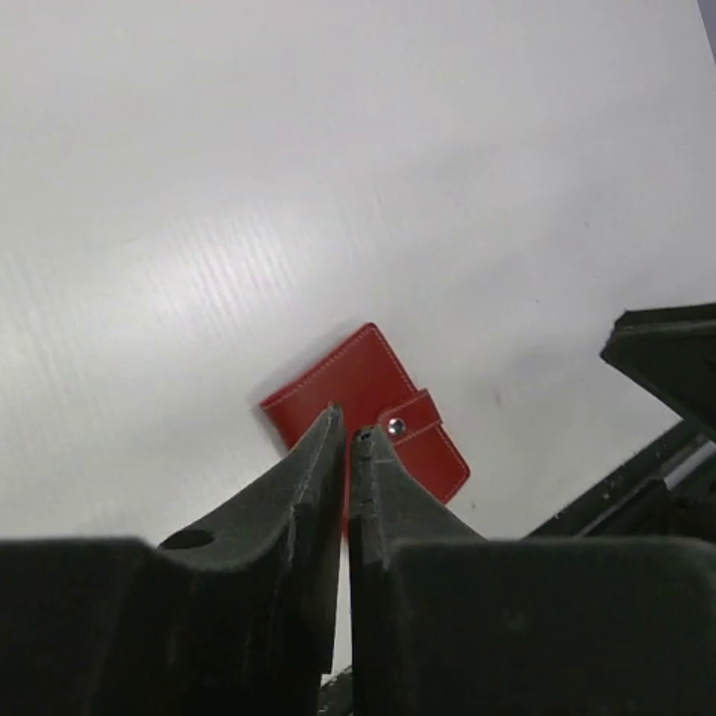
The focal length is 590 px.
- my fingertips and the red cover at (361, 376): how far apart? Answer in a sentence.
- Right now, the red cover at (361, 376) is 144 millimetres from the gripper tips.
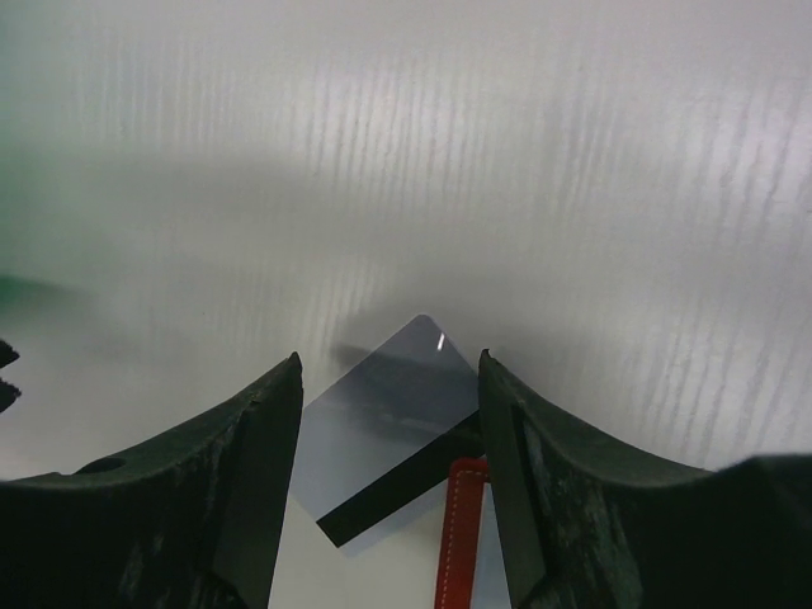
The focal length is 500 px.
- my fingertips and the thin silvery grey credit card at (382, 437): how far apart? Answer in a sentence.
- Right now, the thin silvery grey credit card at (382, 437) is 29 millimetres from the gripper tips.
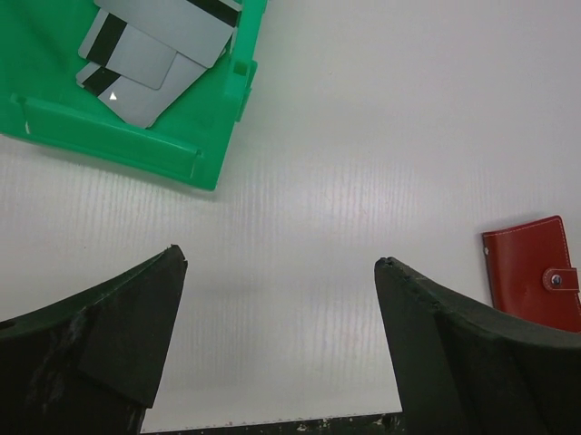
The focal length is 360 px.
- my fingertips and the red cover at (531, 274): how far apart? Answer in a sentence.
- Right now, the red cover at (531, 274) is 249 millimetres from the gripper tips.
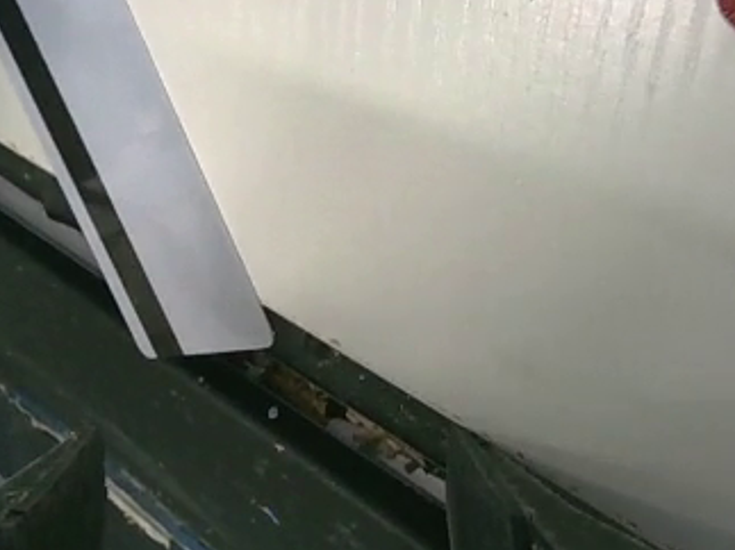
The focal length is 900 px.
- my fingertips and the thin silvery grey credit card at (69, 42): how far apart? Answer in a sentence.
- Right now, the thin silvery grey credit card at (69, 42) is 89 millimetres from the gripper tips.
